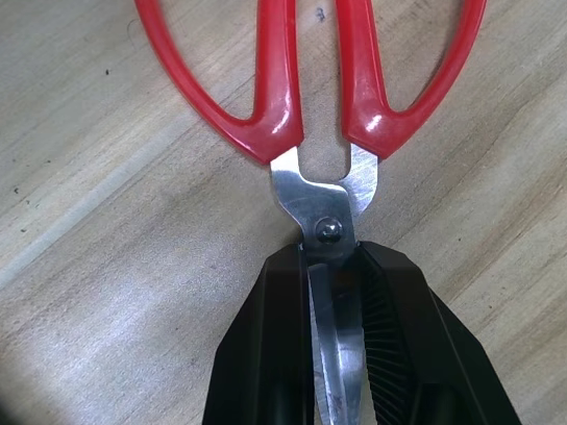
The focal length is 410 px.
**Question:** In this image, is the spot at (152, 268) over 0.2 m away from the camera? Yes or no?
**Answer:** no

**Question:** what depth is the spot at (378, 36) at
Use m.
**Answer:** 0.104

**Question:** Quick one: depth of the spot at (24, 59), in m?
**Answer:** 0.104

